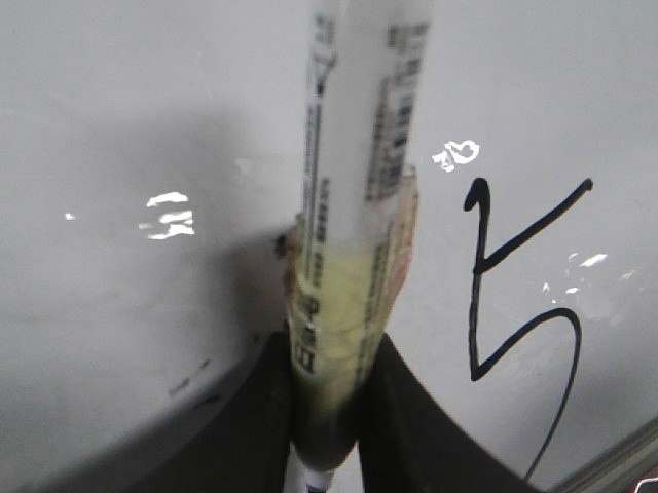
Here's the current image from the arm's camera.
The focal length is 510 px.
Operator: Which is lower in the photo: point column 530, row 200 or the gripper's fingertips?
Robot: The gripper's fingertips.
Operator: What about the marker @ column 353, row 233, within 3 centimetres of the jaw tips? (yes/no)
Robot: No.
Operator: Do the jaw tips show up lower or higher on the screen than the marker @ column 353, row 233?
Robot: Lower.
